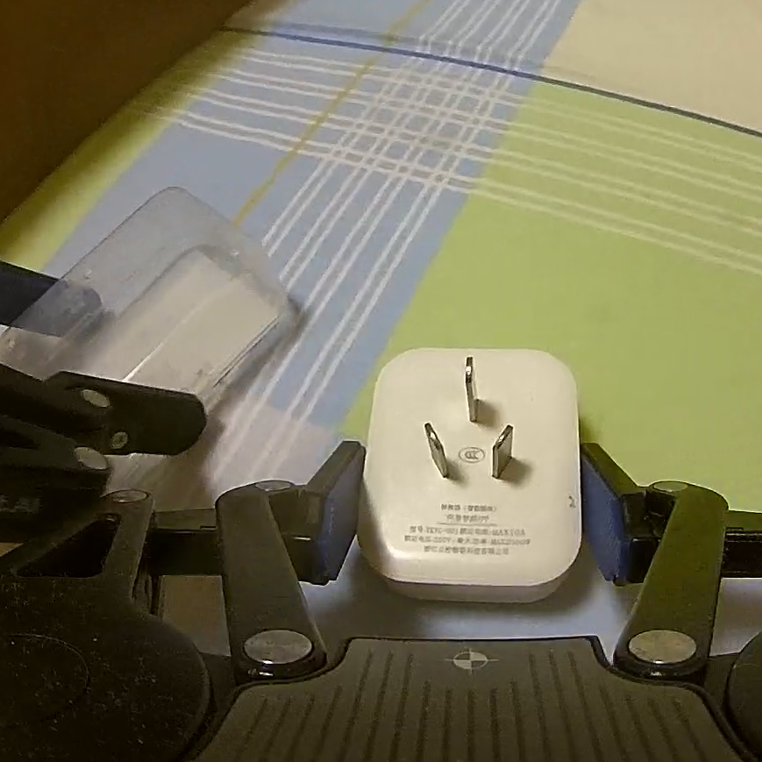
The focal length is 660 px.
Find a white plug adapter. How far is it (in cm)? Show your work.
Position in the image: (472, 475)
Edges: (469, 600), (471, 349)
Size in the image = √((471 - 469)² + (600 - 349)²) = 251 px
Real size ≈ 5.2 cm
Distance = focal length × real size / size in the image = 660 × 5.2 / 251 = 13.7 cm
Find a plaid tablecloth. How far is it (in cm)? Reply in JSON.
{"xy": [647, 133], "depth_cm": 24.8}
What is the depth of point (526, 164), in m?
0.240
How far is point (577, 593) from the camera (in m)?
0.150
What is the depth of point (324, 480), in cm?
11.5
